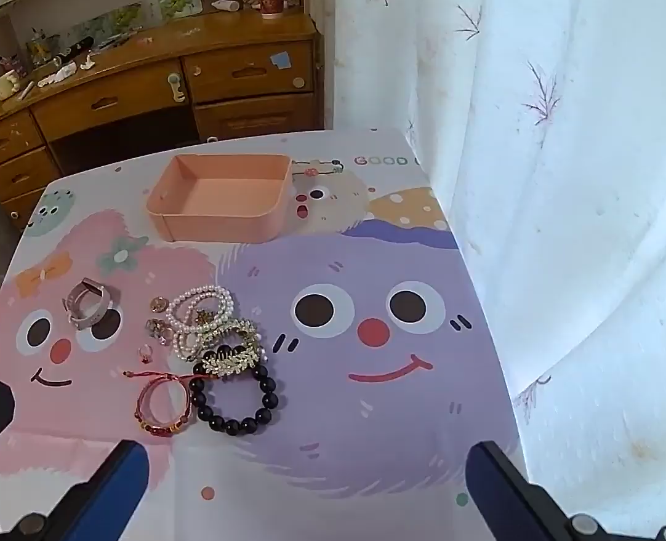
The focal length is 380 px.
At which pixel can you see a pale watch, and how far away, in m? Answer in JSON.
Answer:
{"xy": [90, 302], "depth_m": 0.401}

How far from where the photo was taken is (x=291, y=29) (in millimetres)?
850

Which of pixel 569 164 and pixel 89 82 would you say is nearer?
pixel 569 164

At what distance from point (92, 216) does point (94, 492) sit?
55.3 cm

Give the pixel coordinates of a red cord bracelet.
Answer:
(160,408)

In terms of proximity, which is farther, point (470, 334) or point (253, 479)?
point (470, 334)

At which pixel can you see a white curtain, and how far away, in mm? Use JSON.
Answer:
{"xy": [615, 187], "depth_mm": 188}

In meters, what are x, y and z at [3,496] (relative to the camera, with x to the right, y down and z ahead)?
(-0.371, 0.233, 0.239)

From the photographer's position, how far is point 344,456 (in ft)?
0.998

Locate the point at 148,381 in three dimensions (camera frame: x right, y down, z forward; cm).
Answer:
(-19.0, 10.9, 34.1)

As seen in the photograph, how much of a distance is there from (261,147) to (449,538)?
0.587m

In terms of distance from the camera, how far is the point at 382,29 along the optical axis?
538 mm

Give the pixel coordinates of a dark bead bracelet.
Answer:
(236, 399)

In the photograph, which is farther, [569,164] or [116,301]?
[116,301]

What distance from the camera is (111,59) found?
32.42 inches

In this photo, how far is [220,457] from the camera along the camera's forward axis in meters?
0.299

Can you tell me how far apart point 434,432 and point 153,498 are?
273mm

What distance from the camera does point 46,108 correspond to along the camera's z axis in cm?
79.1

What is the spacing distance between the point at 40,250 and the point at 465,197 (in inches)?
23.75

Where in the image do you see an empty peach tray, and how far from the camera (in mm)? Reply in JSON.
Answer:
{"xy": [221, 197], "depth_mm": 506}

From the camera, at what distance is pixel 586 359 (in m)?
0.229

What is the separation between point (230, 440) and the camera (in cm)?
30.9

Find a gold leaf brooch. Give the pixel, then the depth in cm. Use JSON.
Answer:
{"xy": [230, 356], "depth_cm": 33.9}
